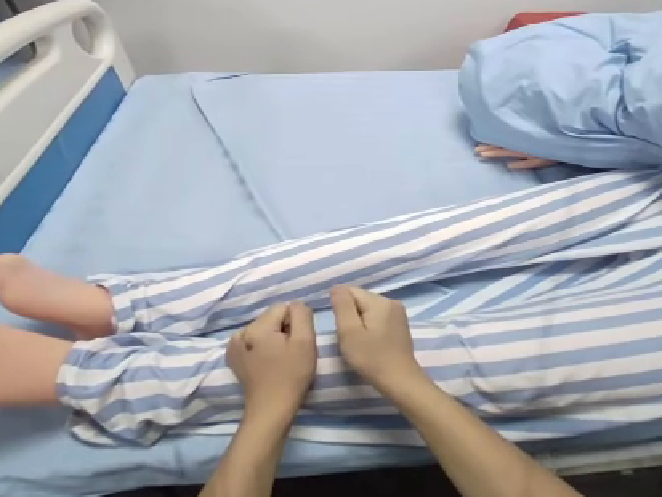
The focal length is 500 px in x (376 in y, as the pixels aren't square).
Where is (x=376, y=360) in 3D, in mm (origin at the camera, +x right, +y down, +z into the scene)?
(38, 110, 442)

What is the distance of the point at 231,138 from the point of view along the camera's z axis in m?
0.857

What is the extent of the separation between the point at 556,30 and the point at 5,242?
2.789 feet

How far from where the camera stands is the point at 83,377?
49.6 centimetres

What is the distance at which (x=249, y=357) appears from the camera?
18.07 inches

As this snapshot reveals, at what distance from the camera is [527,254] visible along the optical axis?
61.8 centimetres

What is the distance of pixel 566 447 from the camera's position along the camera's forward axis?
0.596m

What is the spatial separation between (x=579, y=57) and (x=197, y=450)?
2.465 feet

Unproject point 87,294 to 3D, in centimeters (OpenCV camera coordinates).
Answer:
(-23.7, 5.1, 53.8)

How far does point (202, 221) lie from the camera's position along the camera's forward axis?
73.3cm

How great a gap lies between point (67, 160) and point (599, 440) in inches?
33.35

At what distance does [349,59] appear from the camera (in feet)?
4.764

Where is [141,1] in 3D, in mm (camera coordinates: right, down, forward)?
(-553, -927, 1285)

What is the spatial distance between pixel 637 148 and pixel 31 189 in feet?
2.740

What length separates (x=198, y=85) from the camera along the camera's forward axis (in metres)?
0.981

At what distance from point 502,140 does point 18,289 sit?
0.689m

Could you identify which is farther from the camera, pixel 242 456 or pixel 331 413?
pixel 331 413

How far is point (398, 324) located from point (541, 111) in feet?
1.514

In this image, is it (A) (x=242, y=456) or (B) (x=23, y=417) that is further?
(B) (x=23, y=417)

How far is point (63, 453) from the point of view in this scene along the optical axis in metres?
0.541
